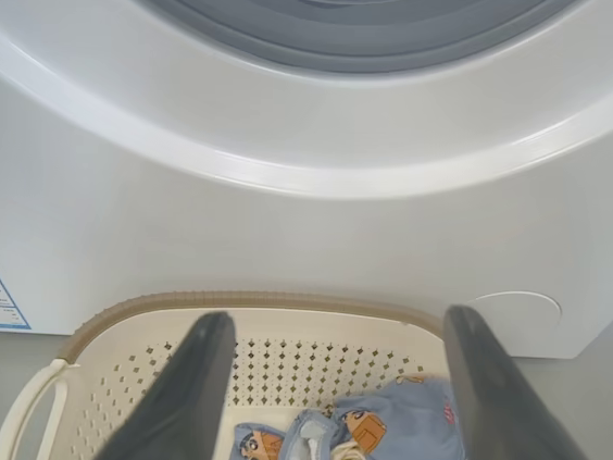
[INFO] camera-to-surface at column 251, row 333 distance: 40.9 cm
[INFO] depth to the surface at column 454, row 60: 29.1 cm
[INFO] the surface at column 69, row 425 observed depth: 35.8 cm
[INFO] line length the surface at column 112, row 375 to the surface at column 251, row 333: 10.2 cm
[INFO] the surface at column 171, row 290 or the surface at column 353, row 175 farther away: The surface at column 171, row 290
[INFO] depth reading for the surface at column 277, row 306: 39.6 cm
